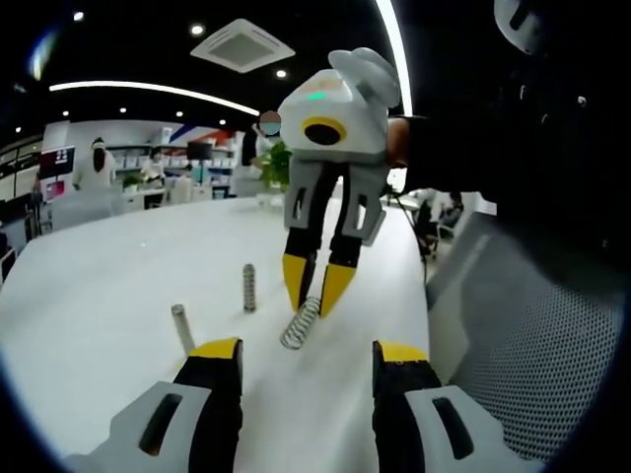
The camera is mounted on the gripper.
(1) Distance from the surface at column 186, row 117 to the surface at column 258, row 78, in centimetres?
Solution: 216.8 cm
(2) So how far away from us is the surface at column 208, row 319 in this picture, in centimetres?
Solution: 20.6 cm
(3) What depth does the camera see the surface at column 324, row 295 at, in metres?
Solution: 0.156 m
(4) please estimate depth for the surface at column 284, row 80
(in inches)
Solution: 113.5 in
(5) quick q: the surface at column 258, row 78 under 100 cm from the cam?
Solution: No
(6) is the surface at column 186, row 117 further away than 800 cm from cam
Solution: No
